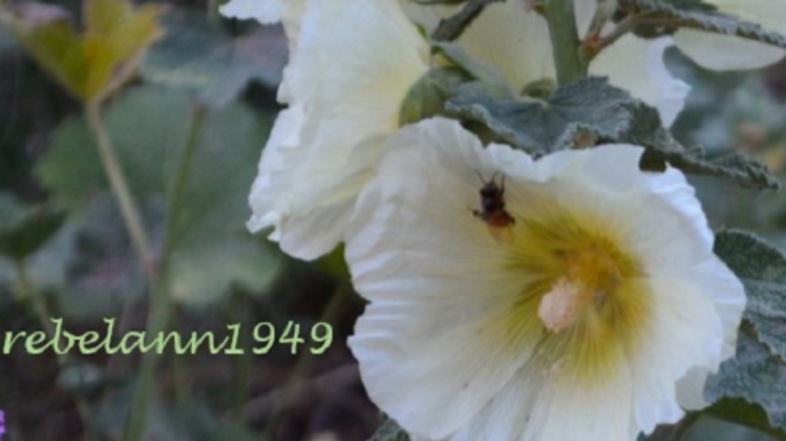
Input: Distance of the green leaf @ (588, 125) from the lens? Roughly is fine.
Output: Roughly 23 in.
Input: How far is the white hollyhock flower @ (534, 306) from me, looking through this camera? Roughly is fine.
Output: Roughly 25 in.
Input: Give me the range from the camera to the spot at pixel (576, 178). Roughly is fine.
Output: Roughly 23 in.
